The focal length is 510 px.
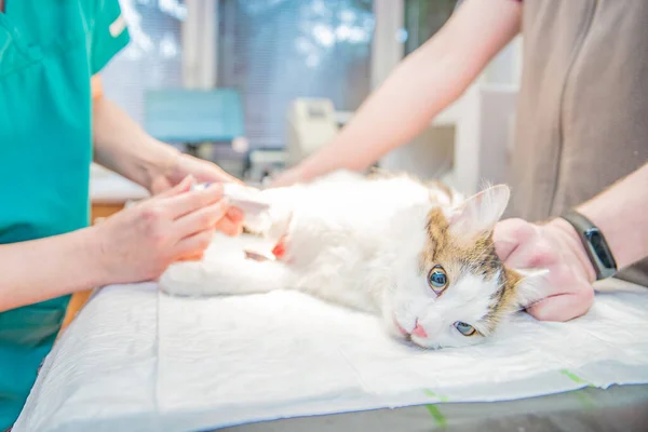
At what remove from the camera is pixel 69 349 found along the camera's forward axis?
1.46 feet

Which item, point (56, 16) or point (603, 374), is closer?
point (603, 374)

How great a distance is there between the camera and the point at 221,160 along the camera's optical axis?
2148mm

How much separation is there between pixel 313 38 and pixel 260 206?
186 centimetres

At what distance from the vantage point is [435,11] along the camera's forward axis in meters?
1.83

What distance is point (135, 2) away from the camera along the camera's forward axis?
1744 millimetres

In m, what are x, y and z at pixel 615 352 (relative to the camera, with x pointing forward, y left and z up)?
(0.45, -0.26, -0.12)

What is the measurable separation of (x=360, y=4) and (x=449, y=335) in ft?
7.19

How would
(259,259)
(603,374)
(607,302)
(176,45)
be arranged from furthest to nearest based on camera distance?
(176,45), (259,259), (607,302), (603,374)

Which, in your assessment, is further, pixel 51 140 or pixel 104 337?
pixel 51 140

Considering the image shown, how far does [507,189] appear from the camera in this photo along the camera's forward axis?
0.53 m

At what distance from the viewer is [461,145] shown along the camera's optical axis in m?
1.43

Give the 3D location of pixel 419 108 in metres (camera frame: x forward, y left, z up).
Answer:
(0.89, -0.17, 0.19)

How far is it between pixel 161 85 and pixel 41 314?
175cm

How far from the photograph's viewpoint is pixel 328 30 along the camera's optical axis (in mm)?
2422

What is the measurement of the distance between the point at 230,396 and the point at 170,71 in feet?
7.17

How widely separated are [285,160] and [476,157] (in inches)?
38.1

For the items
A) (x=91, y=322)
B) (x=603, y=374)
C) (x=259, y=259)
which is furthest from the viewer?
(x=259, y=259)

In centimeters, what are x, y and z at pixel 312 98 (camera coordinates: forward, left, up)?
(236, 5, 54)

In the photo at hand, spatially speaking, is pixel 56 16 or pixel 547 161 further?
pixel 547 161

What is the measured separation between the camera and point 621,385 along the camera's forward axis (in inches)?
15.7

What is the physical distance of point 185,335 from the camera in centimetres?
46

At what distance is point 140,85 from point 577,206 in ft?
6.09
